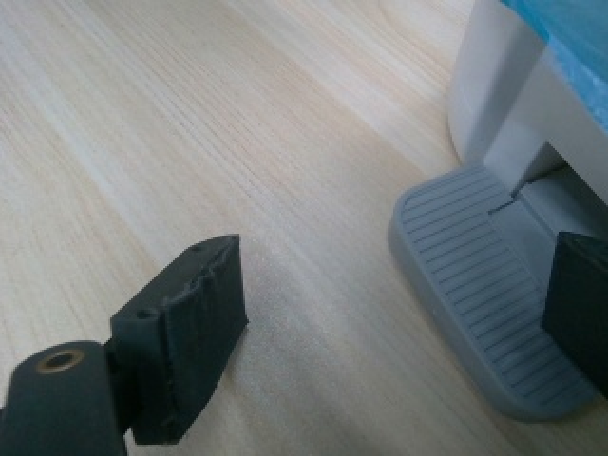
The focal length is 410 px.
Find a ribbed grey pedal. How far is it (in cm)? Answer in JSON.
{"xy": [474, 244], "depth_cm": 11.6}
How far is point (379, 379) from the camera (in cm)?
10.4
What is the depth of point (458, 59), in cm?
13.2
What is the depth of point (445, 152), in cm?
14.6
